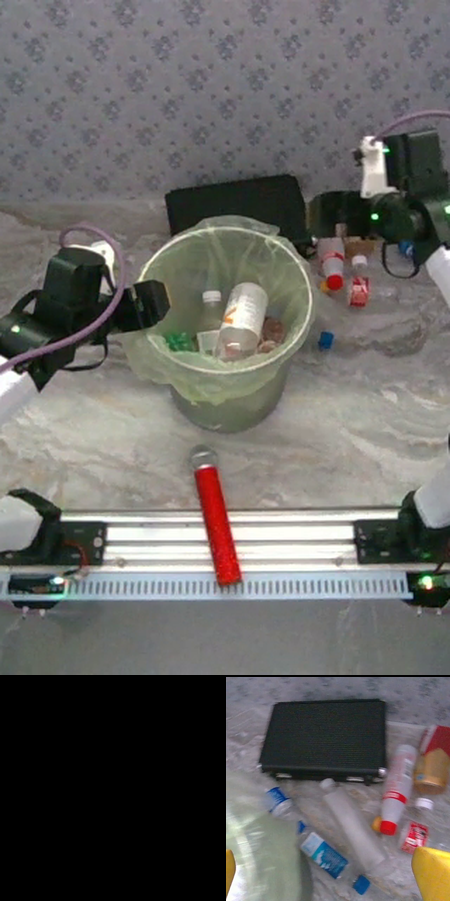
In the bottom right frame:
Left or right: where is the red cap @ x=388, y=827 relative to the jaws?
Right.
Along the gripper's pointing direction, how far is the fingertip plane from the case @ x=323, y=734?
38.1 cm.
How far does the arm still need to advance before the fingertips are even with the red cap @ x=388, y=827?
20.1 cm.
